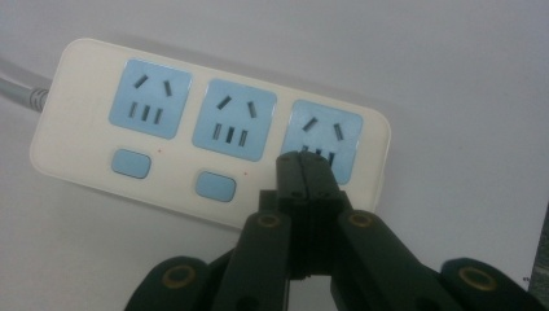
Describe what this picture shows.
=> A black robot gripper is in front of a white power strip with light blue socket panels, which lies on a pale grey surface.
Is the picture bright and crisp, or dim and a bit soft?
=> Dim and a bit soft
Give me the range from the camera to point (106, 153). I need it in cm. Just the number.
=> 13.2
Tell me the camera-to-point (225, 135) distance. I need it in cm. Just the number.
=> 13.2
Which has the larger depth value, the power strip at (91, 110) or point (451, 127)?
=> point (451, 127)
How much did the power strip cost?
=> Can't tell from the photo
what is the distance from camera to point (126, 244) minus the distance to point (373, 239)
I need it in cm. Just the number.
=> 9.3
